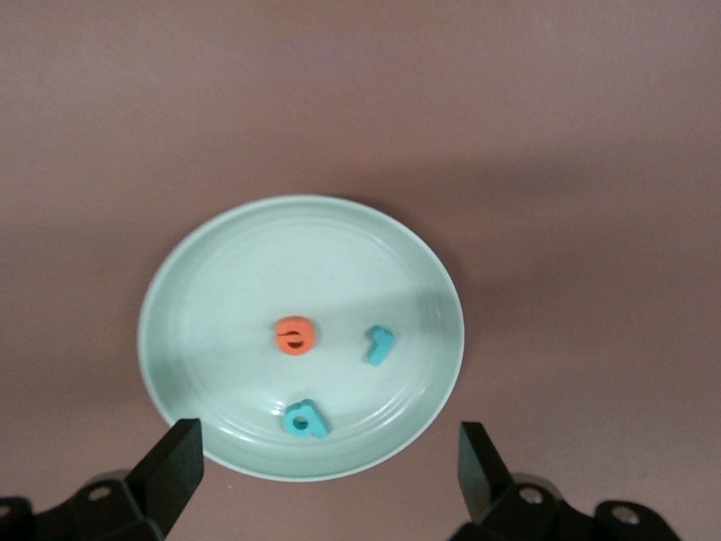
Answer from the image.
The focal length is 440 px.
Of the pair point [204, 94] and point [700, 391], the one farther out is point [700, 391].
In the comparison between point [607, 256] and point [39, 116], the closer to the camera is point [39, 116].
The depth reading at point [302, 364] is 29.7 cm.
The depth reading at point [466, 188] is 27.1 cm.
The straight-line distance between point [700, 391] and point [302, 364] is 31.3 cm.
